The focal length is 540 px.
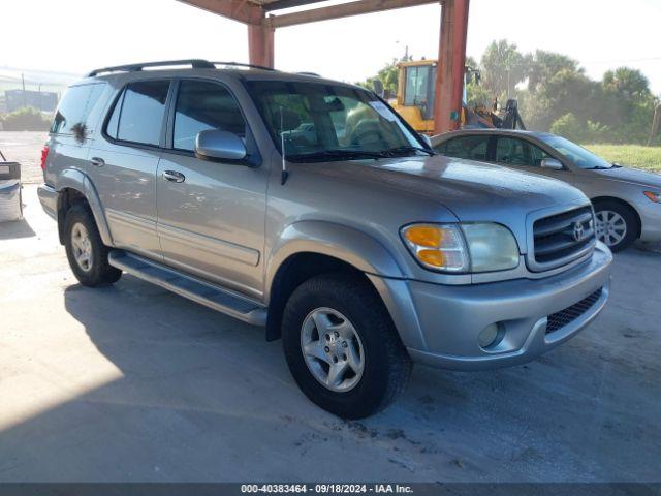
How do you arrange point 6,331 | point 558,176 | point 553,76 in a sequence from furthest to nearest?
point 553,76 → point 558,176 → point 6,331

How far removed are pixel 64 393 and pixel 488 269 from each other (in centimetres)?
247

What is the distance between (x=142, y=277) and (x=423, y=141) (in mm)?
2414

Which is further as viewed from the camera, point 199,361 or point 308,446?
point 199,361

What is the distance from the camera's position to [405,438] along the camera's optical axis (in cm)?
280

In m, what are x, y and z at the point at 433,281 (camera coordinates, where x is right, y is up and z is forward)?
(0.47, -0.15, 2.48)

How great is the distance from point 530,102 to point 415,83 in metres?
58.6

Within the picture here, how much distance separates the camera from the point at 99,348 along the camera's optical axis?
374 centimetres

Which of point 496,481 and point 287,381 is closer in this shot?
point 496,481

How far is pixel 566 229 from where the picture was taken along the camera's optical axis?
2992mm

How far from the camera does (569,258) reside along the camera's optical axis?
9.66 feet

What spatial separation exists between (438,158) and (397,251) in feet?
4.87

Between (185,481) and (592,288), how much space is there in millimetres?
2355

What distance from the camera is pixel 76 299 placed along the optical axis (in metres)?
4.75

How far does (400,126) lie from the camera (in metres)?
4.23

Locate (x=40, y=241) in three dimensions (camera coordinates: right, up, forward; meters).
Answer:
(-3.64, 0.08, 6.81)

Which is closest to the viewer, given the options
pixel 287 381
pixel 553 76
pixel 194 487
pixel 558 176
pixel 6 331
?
pixel 194 487

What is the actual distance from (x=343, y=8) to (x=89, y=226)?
8.45 m

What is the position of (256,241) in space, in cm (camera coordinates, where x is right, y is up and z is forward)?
(-44, 4, 320)

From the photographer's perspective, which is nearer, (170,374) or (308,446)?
(308,446)

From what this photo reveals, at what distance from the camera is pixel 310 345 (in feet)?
9.88

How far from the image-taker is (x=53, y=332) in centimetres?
402

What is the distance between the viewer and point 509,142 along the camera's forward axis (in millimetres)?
7480
